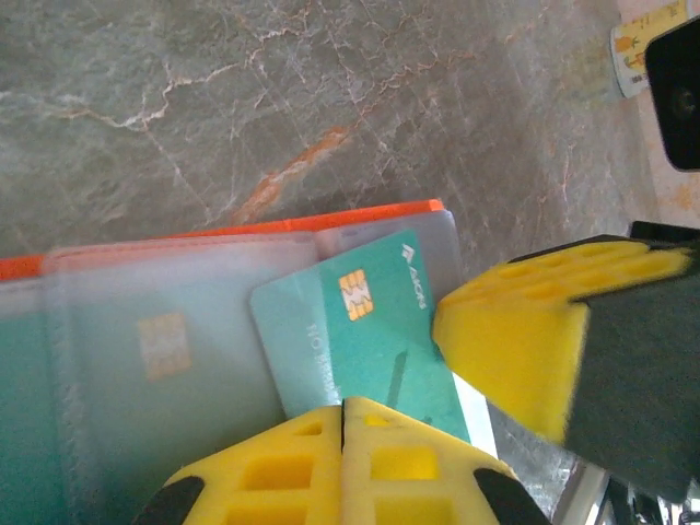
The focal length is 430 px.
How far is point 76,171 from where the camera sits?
7.9 centimetres

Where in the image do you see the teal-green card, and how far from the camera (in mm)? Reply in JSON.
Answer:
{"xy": [361, 317], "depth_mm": 105}

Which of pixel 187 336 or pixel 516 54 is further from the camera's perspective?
pixel 516 54

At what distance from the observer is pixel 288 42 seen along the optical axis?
0.121 metres

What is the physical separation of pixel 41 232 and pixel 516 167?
0.211 metres

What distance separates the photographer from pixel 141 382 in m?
0.077

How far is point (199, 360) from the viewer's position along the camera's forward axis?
0.272 ft

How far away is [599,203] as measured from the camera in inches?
12.97

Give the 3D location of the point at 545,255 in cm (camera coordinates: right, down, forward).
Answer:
(6.6, -0.3, 14.1)

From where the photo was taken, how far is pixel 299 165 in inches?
4.66

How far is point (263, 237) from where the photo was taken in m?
0.096

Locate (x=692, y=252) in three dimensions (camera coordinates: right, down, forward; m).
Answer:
(0.088, -0.003, 0.108)

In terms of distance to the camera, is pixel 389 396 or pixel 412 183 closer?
pixel 389 396

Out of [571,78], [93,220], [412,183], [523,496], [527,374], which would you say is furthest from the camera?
[571,78]

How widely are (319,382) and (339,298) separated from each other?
0.020 m

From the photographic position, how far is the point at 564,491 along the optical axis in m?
0.220

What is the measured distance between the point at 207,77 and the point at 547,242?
20.8 cm

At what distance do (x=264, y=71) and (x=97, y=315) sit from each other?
0.245 ft
